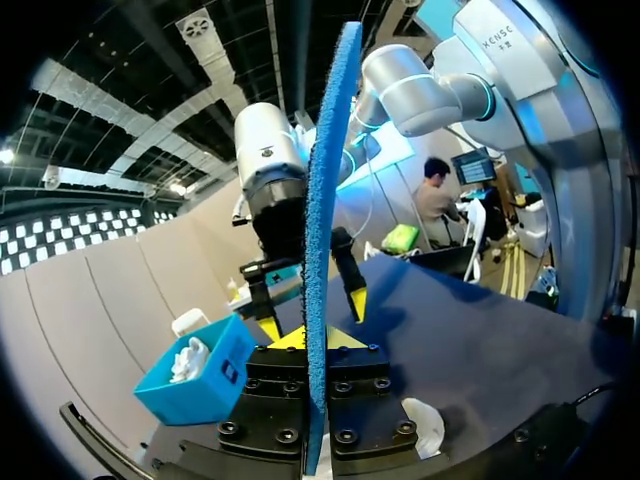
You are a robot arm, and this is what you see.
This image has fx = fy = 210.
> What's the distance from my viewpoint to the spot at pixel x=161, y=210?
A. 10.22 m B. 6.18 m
B. 6.18 m
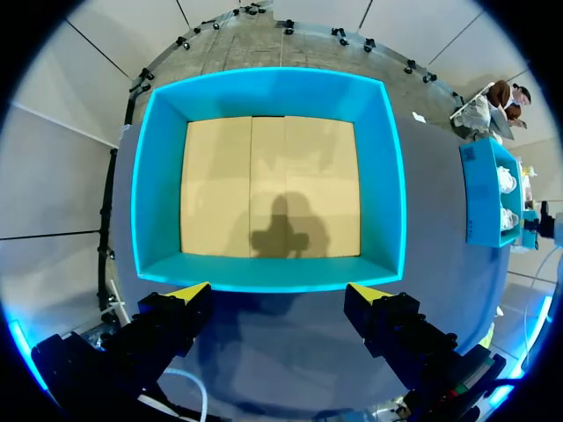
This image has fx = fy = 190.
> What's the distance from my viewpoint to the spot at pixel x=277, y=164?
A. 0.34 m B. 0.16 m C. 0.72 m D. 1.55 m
A. 0.34 m
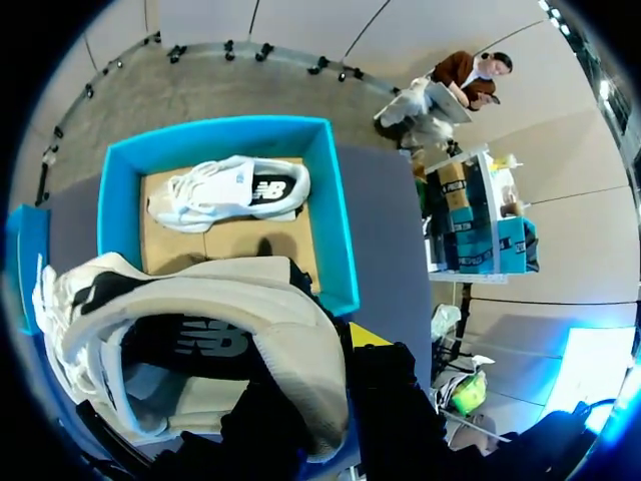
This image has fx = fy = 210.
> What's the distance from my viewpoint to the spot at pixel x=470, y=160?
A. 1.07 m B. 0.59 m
A. 1.07 m
